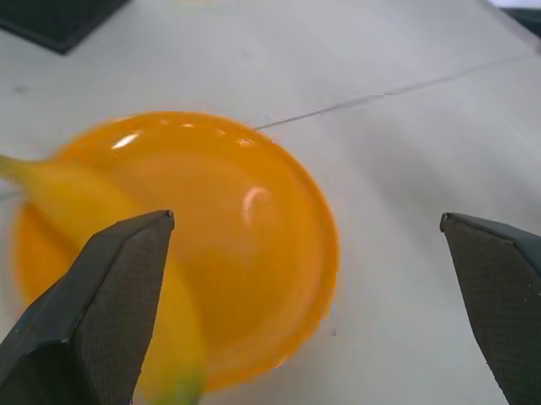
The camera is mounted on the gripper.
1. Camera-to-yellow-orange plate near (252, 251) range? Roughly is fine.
11 inches
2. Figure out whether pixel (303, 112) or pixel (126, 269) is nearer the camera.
pixel (126, 269)
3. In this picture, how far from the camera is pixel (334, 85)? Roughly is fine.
17 inches
